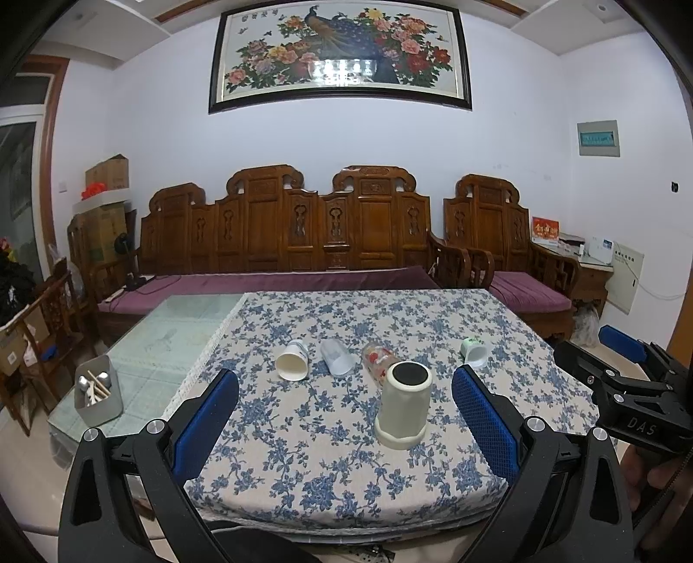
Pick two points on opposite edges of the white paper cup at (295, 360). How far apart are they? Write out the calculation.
Physical span ≈ 7.2 cm
Endpoints: (275, 360), (309, 360)
Span in the image = 309 − 275 = 34 px
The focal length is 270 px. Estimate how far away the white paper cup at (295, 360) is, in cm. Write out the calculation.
Depth = focal length × physical span / span in the image = 270 × 7.2 / 34 = 57.2 cm
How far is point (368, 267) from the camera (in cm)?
164.6
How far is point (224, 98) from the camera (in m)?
1.325
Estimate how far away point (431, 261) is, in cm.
157.3
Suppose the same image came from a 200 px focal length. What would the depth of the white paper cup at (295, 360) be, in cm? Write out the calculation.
Depth = focal length × physical span / span in the image = 200 × 7.2 / 34 = 42.4 cm
